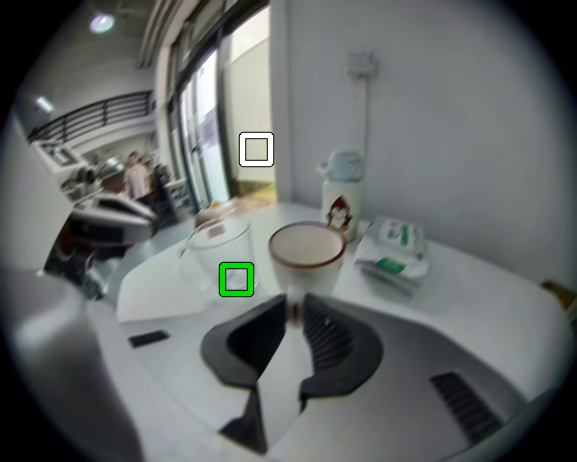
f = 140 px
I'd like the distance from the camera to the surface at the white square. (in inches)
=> 39.5
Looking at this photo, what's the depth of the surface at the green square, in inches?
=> 6.4
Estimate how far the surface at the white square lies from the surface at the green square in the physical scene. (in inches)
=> 44.5
